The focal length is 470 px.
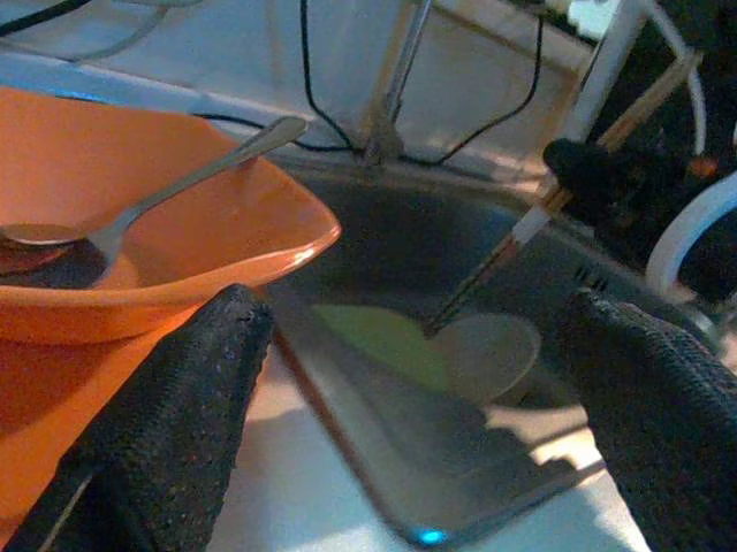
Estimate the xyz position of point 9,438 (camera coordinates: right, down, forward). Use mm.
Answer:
(-104, 46, 131)

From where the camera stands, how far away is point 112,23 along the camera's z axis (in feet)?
1.299

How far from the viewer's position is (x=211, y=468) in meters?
0.069

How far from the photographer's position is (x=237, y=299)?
9.0 centimetres

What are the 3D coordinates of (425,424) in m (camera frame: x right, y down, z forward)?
(0.022, 0.066, 0.205)

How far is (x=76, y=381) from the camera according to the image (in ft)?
0.508

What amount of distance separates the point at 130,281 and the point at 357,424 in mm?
117

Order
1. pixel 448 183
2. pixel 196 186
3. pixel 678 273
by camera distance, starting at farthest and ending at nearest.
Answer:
pixel 448 183 → pixel 196 186 → pixel 678 273

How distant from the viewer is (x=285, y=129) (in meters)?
0.253

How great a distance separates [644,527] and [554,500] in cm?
13.6

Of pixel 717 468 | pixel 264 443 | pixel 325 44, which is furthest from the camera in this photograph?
pixel 325 44

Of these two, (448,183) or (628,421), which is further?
(448,183)

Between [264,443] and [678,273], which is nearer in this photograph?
[264,443]

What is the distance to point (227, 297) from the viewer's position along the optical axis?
90 millimetres

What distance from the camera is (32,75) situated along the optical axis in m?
0.381

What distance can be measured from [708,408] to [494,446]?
0.506 feet

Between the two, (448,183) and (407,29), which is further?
(448,183)

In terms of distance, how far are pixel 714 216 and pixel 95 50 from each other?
47.3 centimetres

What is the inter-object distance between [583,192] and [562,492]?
14.9cm

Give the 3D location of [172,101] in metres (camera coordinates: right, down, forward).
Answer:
(-0.199, -0.172, 0.453)

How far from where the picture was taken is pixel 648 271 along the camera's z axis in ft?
0.683

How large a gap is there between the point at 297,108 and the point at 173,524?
1.724ft

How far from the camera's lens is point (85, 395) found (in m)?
0.152
